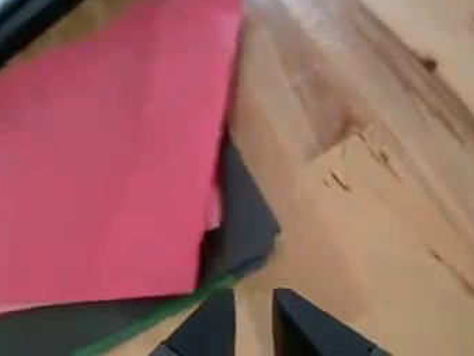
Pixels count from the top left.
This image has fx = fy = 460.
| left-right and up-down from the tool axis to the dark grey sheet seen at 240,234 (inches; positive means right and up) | [0.1, -1.0] |
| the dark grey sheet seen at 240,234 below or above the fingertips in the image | above |
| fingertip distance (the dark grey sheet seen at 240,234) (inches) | 5.0 |
